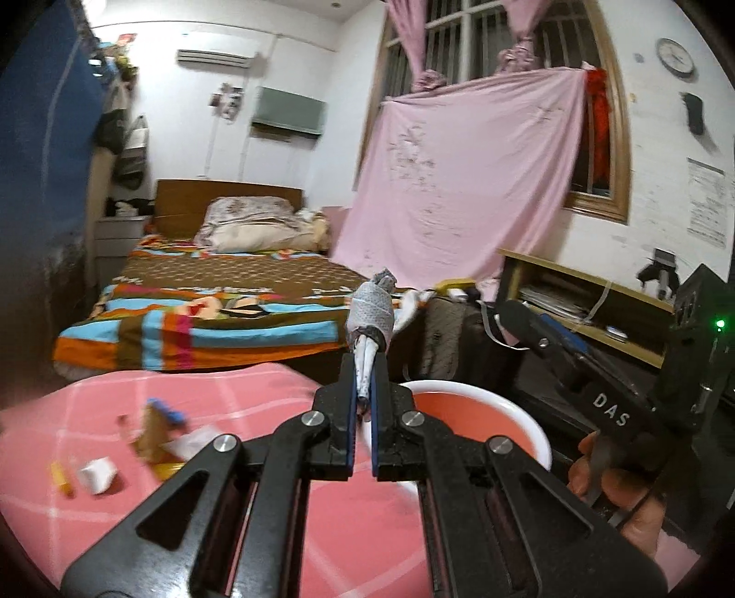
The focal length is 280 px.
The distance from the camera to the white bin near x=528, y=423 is 361 millimeters.
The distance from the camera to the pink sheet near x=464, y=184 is 1250 millimeters.
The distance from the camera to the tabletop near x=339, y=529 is 155 millimeters.
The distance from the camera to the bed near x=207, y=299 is 872 millimeters.
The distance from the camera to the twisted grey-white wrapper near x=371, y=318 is 129 millimeters.
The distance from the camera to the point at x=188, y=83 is 1667 millimeters.
